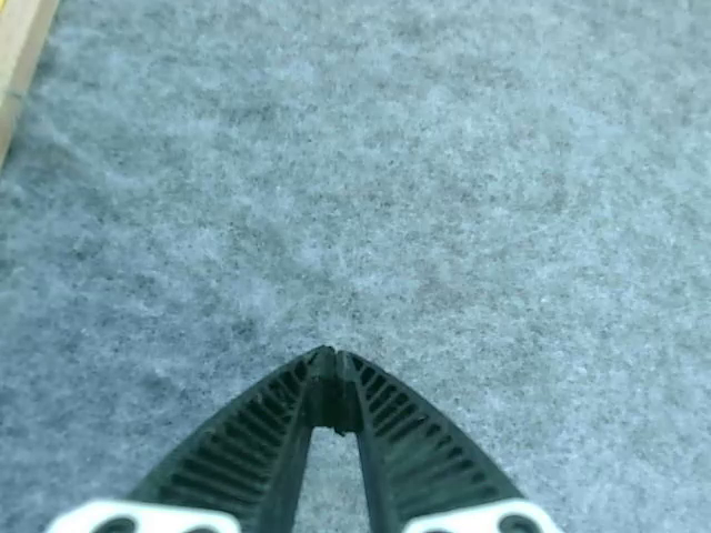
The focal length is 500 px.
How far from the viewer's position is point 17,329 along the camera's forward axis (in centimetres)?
13.5

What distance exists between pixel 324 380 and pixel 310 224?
56 millimetres

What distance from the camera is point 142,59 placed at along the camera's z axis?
158 mm

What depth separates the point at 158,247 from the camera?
145 mm

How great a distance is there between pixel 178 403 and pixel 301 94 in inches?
3.95

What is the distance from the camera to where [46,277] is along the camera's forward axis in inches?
5.49

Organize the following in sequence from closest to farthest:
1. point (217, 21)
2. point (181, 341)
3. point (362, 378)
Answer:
point (362, 378)
point (181, 341)
point (217, 21)

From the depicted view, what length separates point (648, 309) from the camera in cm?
16.0

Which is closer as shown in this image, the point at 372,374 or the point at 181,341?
the point at 372,374

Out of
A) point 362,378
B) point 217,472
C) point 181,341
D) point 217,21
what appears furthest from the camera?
point 217,21

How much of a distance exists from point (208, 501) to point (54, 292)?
9.3 centimetres

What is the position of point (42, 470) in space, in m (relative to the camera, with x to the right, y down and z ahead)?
(-0.084, 0.052, 0.128)

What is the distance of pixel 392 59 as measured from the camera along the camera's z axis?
0.553 feet

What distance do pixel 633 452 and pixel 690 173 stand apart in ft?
0.315

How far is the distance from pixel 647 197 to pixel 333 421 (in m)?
0.129

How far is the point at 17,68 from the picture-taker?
0.147 meters

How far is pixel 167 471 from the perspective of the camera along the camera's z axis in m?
0.078

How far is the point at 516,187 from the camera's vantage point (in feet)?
0.537

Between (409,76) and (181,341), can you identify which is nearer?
(181,341)

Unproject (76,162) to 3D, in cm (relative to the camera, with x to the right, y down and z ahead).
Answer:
(-8.6, -3.1, 14.8)

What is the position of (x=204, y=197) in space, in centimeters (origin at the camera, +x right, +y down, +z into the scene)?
(-4.9, -2.1, 15.0)

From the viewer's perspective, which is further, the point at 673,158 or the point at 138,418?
the point at 673,158

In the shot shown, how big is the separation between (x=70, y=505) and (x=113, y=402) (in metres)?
0.027
